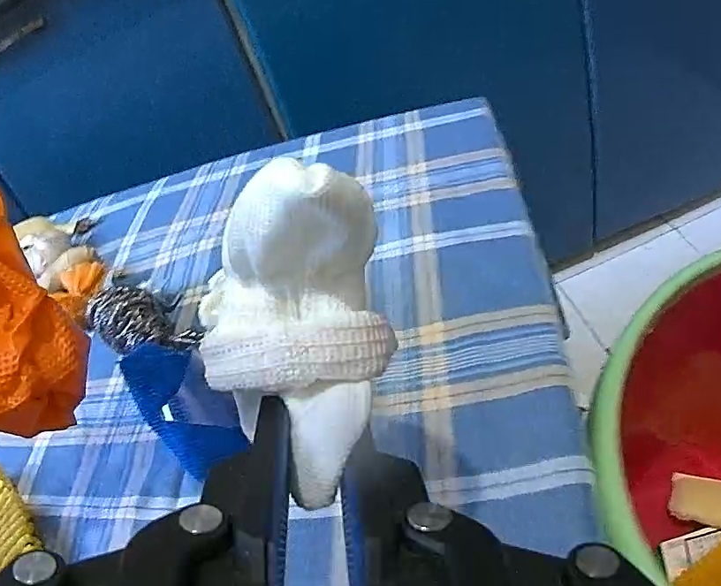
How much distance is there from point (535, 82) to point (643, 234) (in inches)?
17.96

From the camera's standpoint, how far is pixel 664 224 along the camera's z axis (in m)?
0.985

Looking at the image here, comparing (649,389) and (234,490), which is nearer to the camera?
(234,490)

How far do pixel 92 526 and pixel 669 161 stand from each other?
102.5 centimetres

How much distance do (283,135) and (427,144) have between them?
34.3 centimetres

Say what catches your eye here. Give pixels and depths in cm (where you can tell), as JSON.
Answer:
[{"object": "white knitted glove", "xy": [302, 279], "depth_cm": 11.0}, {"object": "blue mesh", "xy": [185, 405]}]

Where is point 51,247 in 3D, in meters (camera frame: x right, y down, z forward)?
(-0.266, -0.038, 0.413)

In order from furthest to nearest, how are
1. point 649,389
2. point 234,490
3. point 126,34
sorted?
1. point 126,34
2. point 649,389
3. point 234,490

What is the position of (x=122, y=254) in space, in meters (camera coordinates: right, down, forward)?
(-0.194, -0.031, 0.413)

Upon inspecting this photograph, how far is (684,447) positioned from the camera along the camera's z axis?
40.2 cm

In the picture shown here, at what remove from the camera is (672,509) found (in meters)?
0.380

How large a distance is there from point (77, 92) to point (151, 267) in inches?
13.86

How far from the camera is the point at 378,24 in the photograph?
61.5 centimetres

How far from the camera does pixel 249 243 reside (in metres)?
0.109

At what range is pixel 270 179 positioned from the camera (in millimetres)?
110

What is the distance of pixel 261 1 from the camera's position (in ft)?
1.846

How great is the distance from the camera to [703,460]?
1.297 ft

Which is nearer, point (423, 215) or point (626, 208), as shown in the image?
point (423, 215)
